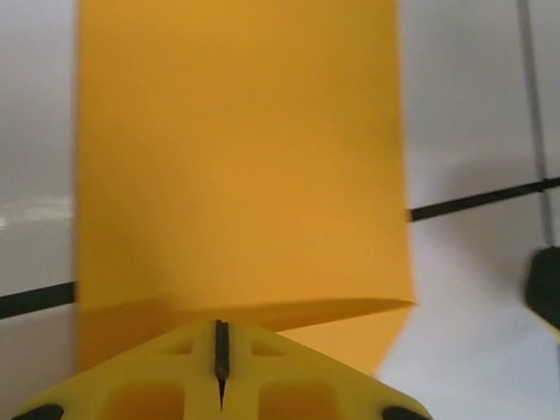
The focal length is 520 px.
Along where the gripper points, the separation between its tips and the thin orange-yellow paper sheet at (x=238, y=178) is 3.7 cm.
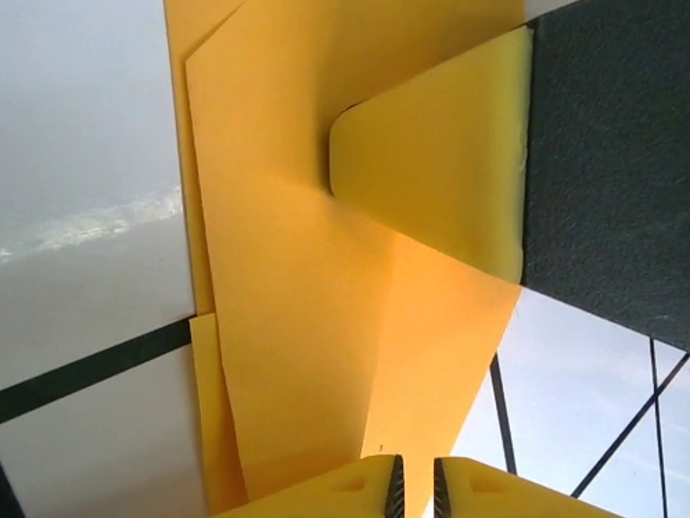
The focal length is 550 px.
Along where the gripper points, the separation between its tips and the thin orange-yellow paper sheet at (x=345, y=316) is 2.2 cm.
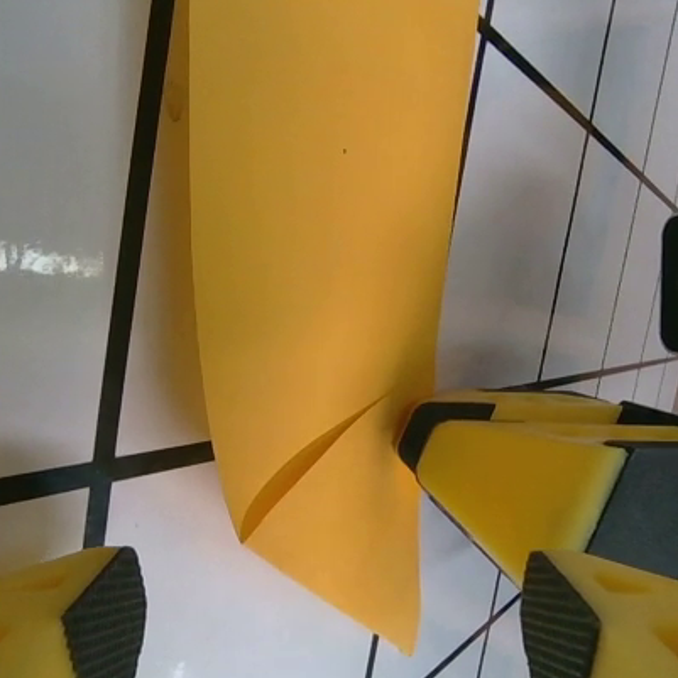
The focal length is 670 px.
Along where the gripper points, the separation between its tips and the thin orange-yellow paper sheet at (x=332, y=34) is 6.3 cm.
